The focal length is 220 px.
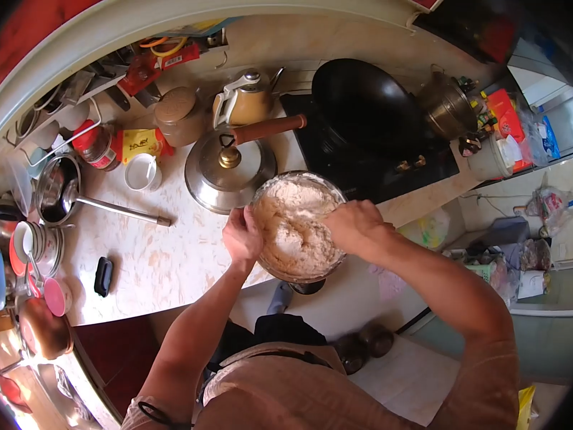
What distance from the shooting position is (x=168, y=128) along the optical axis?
458 millimetres

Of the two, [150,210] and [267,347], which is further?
[150,210]

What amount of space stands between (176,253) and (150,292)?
0.136 meters

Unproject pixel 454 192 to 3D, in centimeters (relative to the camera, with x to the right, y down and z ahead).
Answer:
(64.6, -8.6, 66.5)

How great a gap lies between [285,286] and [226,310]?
2.931ft

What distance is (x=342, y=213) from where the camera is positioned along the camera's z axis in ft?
1.136

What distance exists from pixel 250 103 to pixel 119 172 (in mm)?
439

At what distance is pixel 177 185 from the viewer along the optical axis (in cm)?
52.5

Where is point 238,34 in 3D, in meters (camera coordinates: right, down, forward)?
(-0.120, -0.457, 0.409)

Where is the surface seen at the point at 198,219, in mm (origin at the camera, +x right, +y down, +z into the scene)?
(-218, 12, 519)

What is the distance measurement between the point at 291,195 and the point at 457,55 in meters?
1.018

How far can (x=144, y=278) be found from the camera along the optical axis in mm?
475

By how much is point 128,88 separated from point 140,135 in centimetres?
29.7

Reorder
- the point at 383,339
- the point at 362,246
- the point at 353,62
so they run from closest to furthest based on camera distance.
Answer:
the point at 362,246 < the point at 353,62 < the point at 383,339

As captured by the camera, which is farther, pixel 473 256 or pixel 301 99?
pixel 473 256

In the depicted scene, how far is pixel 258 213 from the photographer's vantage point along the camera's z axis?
479 mm

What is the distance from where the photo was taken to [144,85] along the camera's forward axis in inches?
10.39

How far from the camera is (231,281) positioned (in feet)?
1.199

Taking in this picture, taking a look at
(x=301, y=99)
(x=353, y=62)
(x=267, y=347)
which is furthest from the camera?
(x=301, y=99)

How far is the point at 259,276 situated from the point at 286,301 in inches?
28.28

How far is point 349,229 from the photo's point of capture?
0.329 metres

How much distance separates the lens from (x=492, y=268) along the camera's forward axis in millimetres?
634

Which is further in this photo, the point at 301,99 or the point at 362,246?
the point at 301,99
